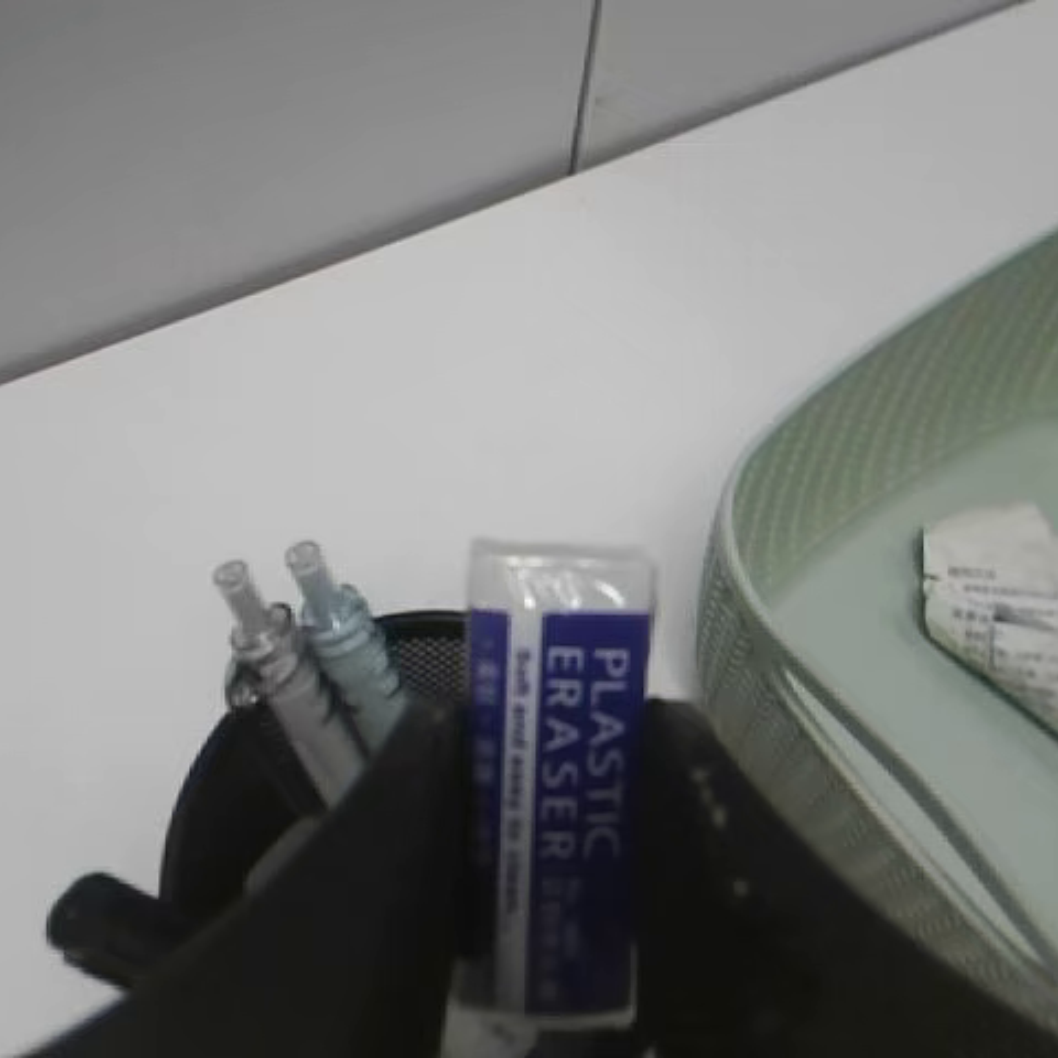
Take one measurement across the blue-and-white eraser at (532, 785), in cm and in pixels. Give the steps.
Real size ~ 1.5 cm
Endpoints: (472, 782), (628, 790)
Size in the image = sqrt((628 - 472)**2 + (790 - 782)**2) = 156 px
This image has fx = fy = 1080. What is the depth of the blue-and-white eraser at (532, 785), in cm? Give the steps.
Distance from the camera = focal length * real size / size in the image = 1080 * 1.5 / 156 = 10.4 cm
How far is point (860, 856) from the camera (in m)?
0.21
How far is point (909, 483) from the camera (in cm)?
31.9
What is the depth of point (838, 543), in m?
0.31
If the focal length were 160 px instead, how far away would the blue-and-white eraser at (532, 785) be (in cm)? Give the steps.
Distance from the camera = focal length * real size / size in the image = 160 * 1.5 / 156 = 1.5 cm
